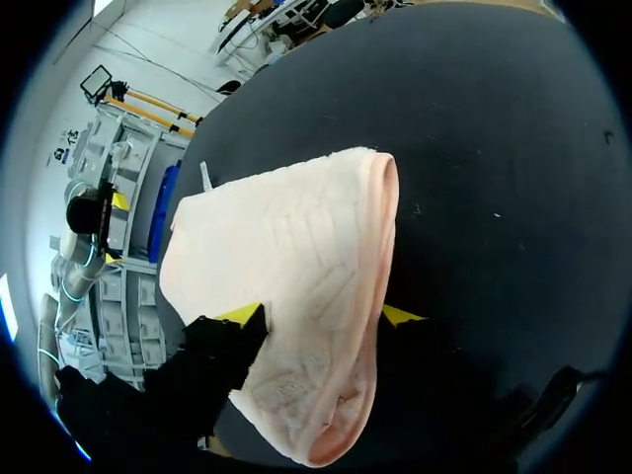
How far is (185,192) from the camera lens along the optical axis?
42.4cm

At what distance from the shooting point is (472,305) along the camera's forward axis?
73 millimetres

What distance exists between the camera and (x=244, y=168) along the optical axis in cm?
23.7

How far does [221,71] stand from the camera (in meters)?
1.64

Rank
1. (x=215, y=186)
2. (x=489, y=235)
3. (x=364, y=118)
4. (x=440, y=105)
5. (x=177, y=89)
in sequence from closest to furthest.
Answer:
(x=489, y=235) → (x=440, y=105) → (x=364, y=118) → (x=215, y=186) → (x=177, y=89)

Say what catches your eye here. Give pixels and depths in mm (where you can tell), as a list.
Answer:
- bare table [475, 148]: 83 mm
- towel [296, 248]

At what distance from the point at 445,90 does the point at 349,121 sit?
0.261 ft

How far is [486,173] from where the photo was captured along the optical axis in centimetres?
7.8

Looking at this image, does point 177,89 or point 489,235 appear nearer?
point 489,235

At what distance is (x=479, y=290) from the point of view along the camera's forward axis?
73mm

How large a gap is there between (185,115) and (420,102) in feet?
7.39

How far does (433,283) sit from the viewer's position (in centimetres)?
8.9

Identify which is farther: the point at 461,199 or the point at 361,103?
the point at 361,103

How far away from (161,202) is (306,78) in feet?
5.16

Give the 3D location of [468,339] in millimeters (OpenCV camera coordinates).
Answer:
(69, 49, 70)

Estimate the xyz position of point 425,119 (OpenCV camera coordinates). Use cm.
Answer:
(6.6, -7.2, 10.5)

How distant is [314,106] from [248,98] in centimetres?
22.6

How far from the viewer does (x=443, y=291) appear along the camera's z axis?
0.08m
